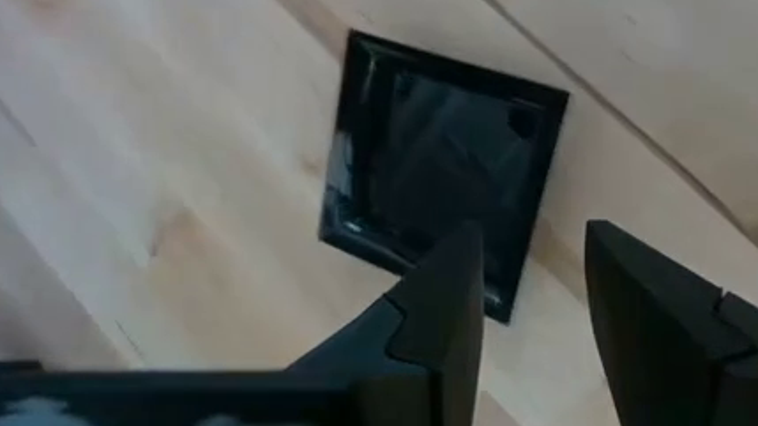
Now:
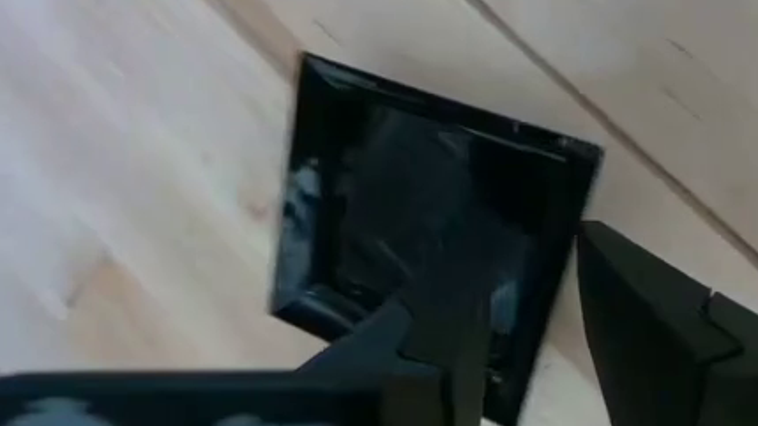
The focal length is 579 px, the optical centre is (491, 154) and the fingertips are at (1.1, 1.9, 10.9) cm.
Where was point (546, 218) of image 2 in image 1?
[530, 155]
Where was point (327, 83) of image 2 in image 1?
[369, 55]
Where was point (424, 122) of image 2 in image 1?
[440, 83]
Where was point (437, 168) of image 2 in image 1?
[449, 119]
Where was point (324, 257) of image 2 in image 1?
[360, 199]
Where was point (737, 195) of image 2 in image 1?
[673, 127]
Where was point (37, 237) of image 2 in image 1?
[130, 199]
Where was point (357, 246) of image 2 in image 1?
[389, 187]
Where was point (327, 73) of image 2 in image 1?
[369, 47]
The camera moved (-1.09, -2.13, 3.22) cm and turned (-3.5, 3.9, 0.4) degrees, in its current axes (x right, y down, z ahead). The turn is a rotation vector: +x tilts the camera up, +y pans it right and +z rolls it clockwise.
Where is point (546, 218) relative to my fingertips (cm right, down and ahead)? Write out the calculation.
In image 1: (530, 155)
Lens distortion: small
With the camera's turn undone = (530, 155) rotated by (3.5, -3.9, -0.4) degrees = (490, 119)
Parallax in y = 119 − 218 = -99 px
Pixels from centre = 119 − 154 = -35 px
Depth = (focal length × move down − pixels from centre × move ahead) ÷ parallax = (579 × (-2.13) − (-35) × 3.22) ÷ (-99) = (-1233.27 − (-112.7)) ÷ (-99) = -1120.57 ÷ (-99) = 11.3 cm
Right of the camera = (x − centre x) × depth ÷ focal length = (546 − 491) × 11.3 ÷ 579 = 1.1 cm
Down from the camera = (y − centre y) × depth ÷ focal length = (218 − 154) × 11.3 ÷ 579 = 1.2 cm
Offset = (right, down, depth) − fingertips = (1.1, 1.2, 11.3) − (1.1, 1.9, 10.9) = (0.0, -0.7, 0.4) cm
Between the fingers? maybe
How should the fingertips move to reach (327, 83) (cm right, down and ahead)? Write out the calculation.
In image 1: (369, 55)
Lens distortion: small
With the camera's turn undone = (369, 55) rotated by (3.5, -3.9, -0.4) degrees = (325, 17)
Parallax in y = 17 − 83 = -66 px
Pixels from centre = 17 − 154 = -137 px
Depth = (focal length × move down − pixels from centre × move ahead) ÷ parallax = (579 × (-2.13) − (-137) × 3.22) ÷ (-66) = (-1233.27 − (-441.14)) ÷ (-66) = -792.13 ÷ (-66) = 12.0 cm
Right of the camera = (x − centre x) × depth ÷ focal length = (327 − 491) × 12.0 ÷ 579 = -3.4 cm
Down from the camera = (y − centre y) × depth ÷ focal length = (83 − 154) × 12.0 ÷ 579 = -1.5 cm
Offset = (right, down, depth) − fingertips = (-3.4, -1.5, 12.0) − (1.1, 1.9, 10.9) = (-4.5, -3.4, 1.1) cm
Between the fingers? no
